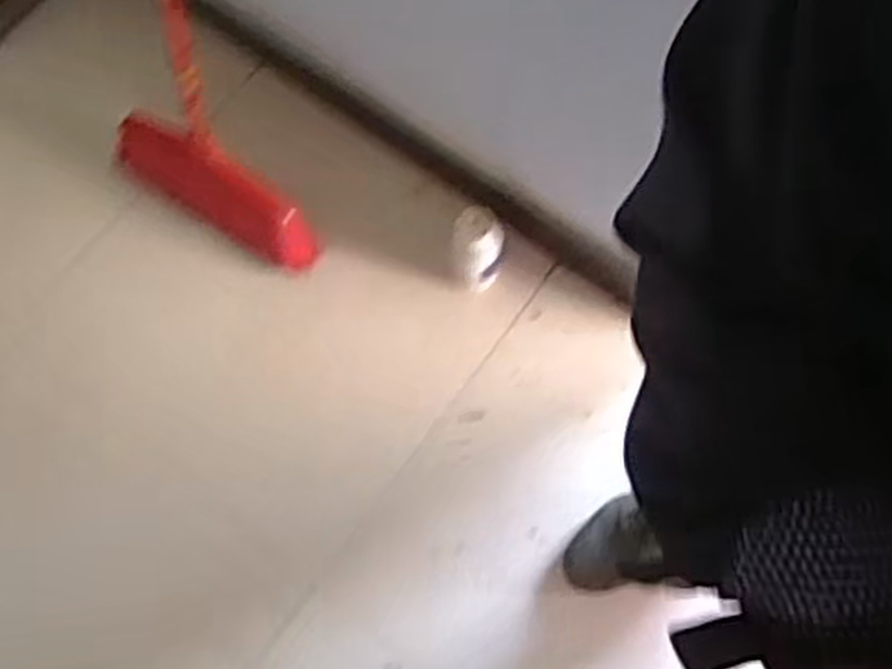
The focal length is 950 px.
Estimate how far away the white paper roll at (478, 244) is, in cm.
130.5
